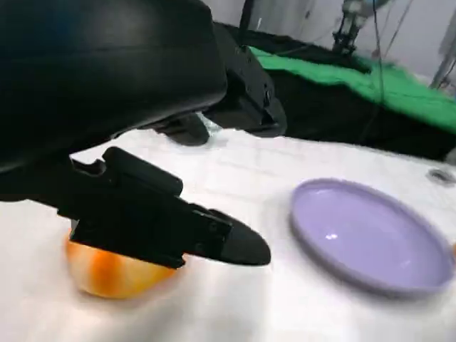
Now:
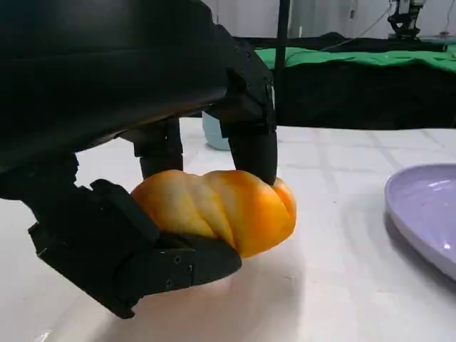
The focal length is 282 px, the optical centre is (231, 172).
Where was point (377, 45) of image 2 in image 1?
[321, 56]
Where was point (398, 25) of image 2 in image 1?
[340, 41]
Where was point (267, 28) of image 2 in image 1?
[228, 11]
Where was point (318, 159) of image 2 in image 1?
[253, 161]
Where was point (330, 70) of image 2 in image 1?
[276, 77]
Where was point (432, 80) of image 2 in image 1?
[352, 101]
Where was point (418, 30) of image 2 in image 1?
[355, 47]
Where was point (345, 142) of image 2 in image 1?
[276, 148]
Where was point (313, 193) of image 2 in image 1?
[245, 190]
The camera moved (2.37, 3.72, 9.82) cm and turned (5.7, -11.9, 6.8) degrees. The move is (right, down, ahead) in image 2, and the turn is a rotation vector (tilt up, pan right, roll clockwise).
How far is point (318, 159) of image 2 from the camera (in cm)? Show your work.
Same point in image 1: (253, 161)
Lens distortion: small
Without the rotation = (253, 161) rotated by (-5.7, 11.9, -6.8) degrees = (314, 183)
Shift in y = 183 - 159 = 24 px
Pixels from centre = 183 - 172 = 11 px
Depth = (focal length · move down - pixels from centre · move ahead) / shift = (282 · 3.72 - 11 · 9.82) / 24 = (1049.04 - 108.02) / 24 = 941.02 / 24 = 39.2 cm
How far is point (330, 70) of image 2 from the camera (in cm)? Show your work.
Same point in image 1: (276, 77)
Lens distortion: small
Without the rotation = (276, 77) rotated by (-5.7, 11.9, -6.8) degrees = (326, 95)
Shift in y = 95 - 70 = 25 px
Pixels from centre = 95 - 172 = -77 px
Depth = (focal length · move down - pixels from centre · move ahead) / shift = (282 · 3.72 - (-77) · 9.82) / 25 = (1049.04 - (-756.14)) / 25 = 1805.18 / 25 = 72.2 cm
